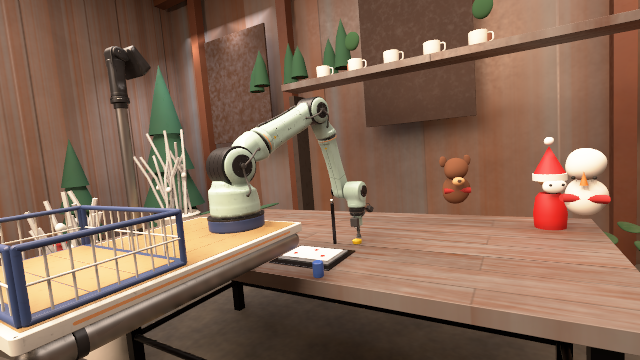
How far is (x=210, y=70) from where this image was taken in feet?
15.509

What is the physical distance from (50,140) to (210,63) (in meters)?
2.200

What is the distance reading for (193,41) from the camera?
489.7cm

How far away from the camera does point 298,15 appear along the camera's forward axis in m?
4.228

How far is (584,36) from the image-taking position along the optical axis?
5.991 feet

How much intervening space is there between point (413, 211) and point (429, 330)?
182.2 cm

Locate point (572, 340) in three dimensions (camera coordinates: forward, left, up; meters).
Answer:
(0.709, -0.544, -0.346)

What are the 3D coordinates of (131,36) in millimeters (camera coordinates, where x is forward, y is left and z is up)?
(4884, 2798, 2130)

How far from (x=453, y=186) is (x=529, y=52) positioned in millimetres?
2281

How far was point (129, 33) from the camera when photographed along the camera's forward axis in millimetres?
4860

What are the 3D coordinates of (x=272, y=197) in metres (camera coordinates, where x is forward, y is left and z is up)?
(4.799, 0.693, -0.255)

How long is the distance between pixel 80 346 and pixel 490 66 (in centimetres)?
365.1

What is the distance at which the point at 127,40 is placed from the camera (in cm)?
483.2

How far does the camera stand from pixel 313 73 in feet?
13.832

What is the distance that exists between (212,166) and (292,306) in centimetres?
189.3

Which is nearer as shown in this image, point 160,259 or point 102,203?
point 160,259

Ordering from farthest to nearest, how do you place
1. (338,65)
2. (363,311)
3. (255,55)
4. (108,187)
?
(108,187), (255,55), (338,65), (363,311)

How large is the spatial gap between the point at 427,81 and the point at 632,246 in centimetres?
217.4

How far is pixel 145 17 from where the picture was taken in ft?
16.657

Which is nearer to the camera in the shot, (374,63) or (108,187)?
(374,63)

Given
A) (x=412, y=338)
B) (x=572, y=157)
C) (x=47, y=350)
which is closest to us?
(x=47, y=350)

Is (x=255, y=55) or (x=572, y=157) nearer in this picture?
(x=572, y=157)

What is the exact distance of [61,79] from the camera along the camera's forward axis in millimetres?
4117
